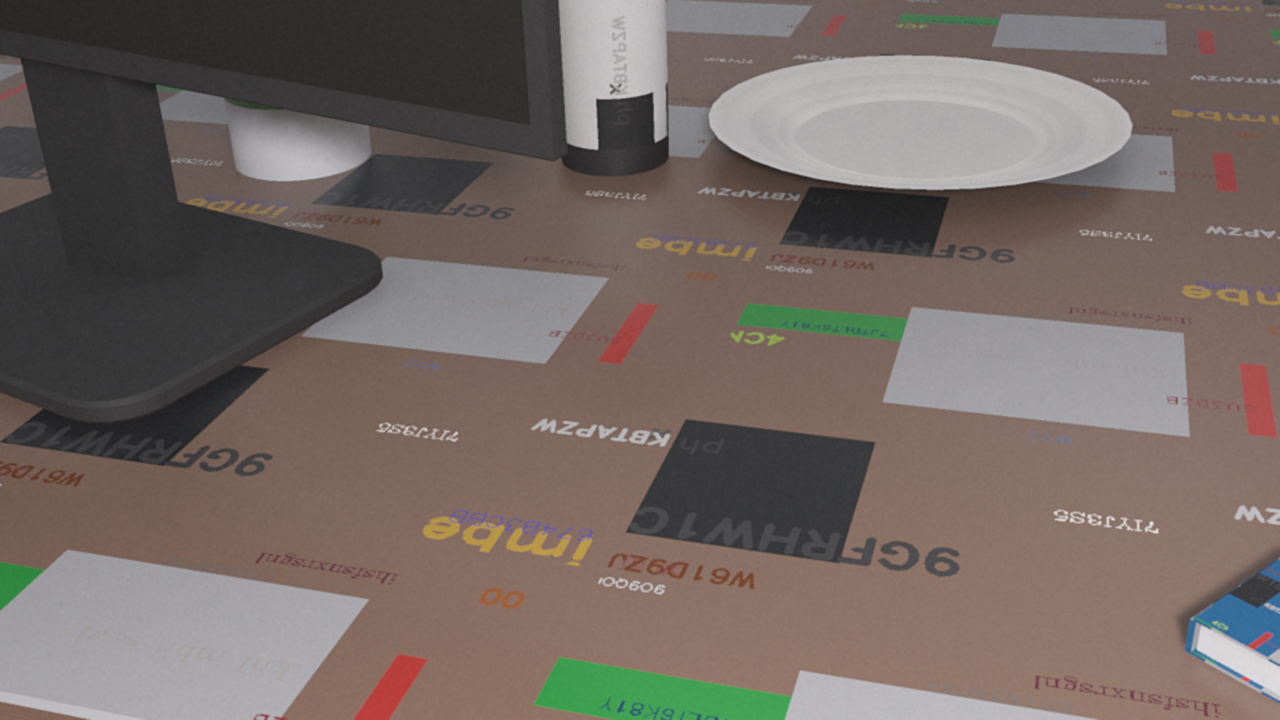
- What's the z-distance of the plate at pixel [920, 122] from the camera? Round it. Tell me briefly.
- 84 centimeters, roughly.
- Camera-to-point at [248, 7] range? Round it. Answer in a sentence.
- It's about 54 centimeters away.
- Say the depth of the point at [1109, 606]. Round it. Tell me briefly.
- Roughly 45 centimeters.
